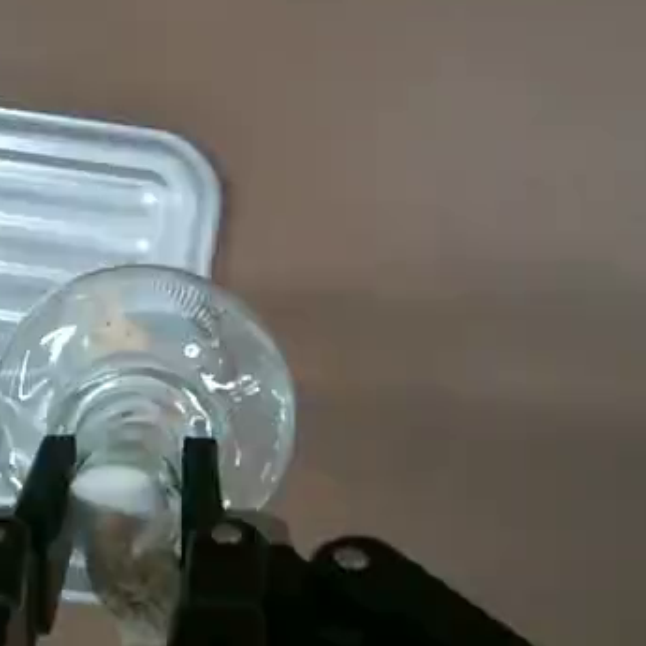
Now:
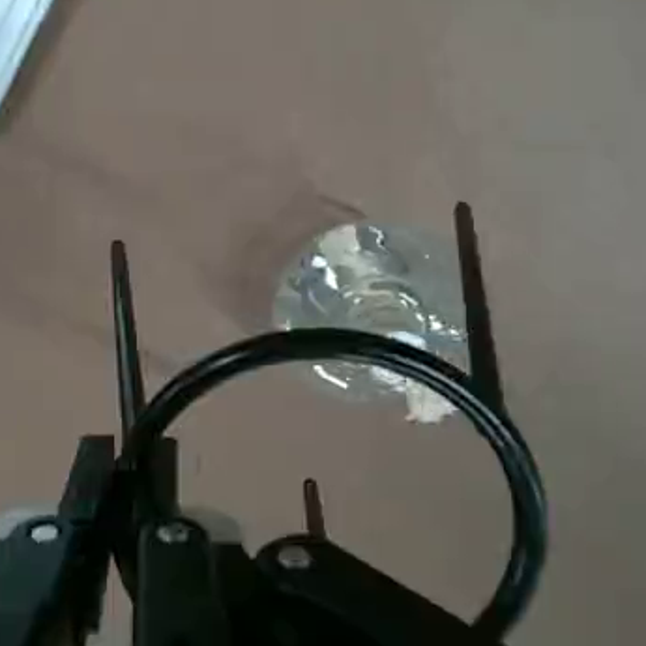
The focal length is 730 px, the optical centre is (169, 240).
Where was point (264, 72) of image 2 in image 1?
[412, 413]
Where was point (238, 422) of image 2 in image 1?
out of view
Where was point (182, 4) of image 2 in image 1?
[308, 381]
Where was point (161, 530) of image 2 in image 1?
on the gripper
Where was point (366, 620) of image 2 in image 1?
on the gripper
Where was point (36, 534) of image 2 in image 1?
on the gripper
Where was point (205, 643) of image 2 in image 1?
on the gripper
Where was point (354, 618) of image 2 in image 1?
on the gripper
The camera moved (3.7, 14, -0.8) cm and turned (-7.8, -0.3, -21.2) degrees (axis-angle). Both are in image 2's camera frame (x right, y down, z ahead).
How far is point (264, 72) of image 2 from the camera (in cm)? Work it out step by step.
In image 1: (412, 413)
Lens distortion: small
With the camera's turn undone = (412, 413) rotated by (7.8, 0.3, 21.2) degrees = (350, 387)
Parallax in y = 387 − 72 = 315 px
Pixels from centre = 387 − 240 = 147 px
Depth = (focal length × move down − pixels from centre × move ahead) ÷ parallax = (730 × 14 − 147 × (-0.8)) ÷ 315 = (10220 − (-117.6)) ÷ 315 = 10337.6 ÷ 315 = 32.8 cm
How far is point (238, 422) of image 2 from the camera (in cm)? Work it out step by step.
In image 1: out of view, so can't triangulate
Depth by eye ≈ 36.3 cm
